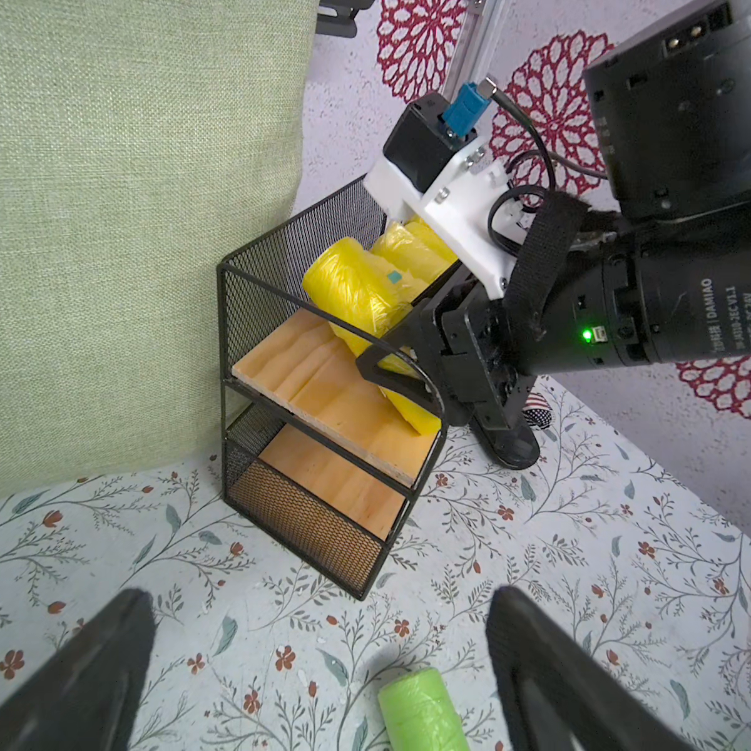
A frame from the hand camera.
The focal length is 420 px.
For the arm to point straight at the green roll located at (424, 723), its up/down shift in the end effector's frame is 243 millimeters down.
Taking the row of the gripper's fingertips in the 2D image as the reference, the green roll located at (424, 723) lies below it.
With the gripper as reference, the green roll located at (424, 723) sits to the right.
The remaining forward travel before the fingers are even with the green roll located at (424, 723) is 92 millimeters.
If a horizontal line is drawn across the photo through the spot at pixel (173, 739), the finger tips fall above it.
